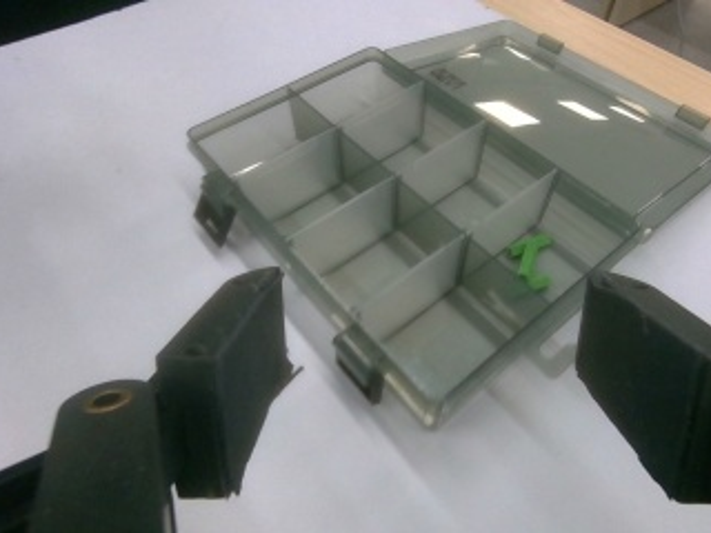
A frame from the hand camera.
At what distance from the camera does the spot at pixel (156, 141) appear? Reply in plain English.
=> The camera is 320 mm from the spot at pixel (156, 141).
Please compute the straight-line distance between the spot at pixel (643, 25) and the spot at pixel (107, 414). Reply in plain English.
=> I'd say 1901 mm.
how much further back is the spot at pixel (643, 25) compared to the spot at pixel (107, 414)
Reply in plain English.
=> About 1430 mm.
Range to the small green clip near (529, 263)? Reply in plain English.
=> The camera is 242 mm from the small green clip near (529, 263).
